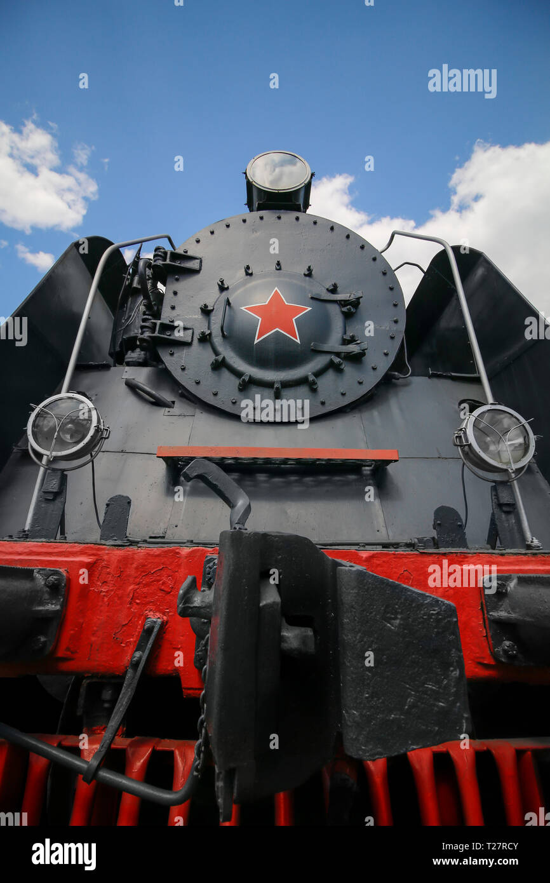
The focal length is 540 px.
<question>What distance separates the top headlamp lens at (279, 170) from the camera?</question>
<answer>About 431.4 centimeters from the camera.</answer>
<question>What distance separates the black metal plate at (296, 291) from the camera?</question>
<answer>About 339.2 centimeters from the camera.</answer>
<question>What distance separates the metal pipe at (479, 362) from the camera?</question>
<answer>About 299.8 centimeters from the camera.</answer>
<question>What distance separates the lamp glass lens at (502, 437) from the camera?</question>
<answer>About 234.4 centimeters from the camera.</answer>
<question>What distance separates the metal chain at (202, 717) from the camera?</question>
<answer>About 145.1 centimeters from the camera.</answer>
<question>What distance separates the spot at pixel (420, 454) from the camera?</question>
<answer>About 303.8 centimeters from the camera.</answer>
